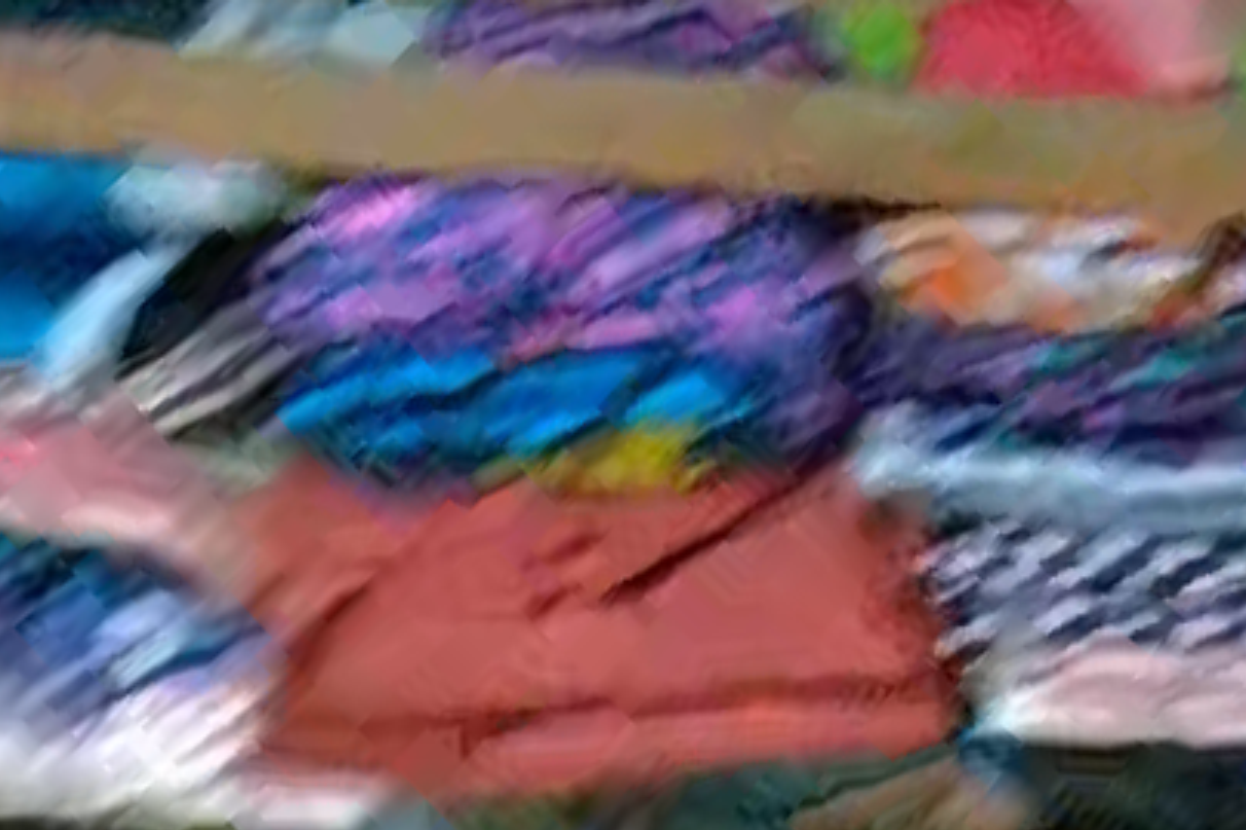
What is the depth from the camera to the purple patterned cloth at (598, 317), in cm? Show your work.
Edge pixels: (253, 297), (868, 309)
Actual size across the line of sight ≈ 20.0 cm
Apparent size = √((868 − 253)² + (309 − 297)²) = 615 px
Focal length ≈ 1830 px
Distance = focal length × actual size / apparent size = 1830 × 20.0 / 615 = 59.5 cm
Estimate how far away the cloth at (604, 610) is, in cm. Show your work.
Edge pixels: (253, 615), (936, 624)
Actual size across the line of sight ≈ 23.3 cm
Apparent size = √((936 − 253)² + (624 − 615)²) = 683 px
Distance = focal length × actual size / apparent size = 1830 × 23.3 / 683 = 62.4 cm
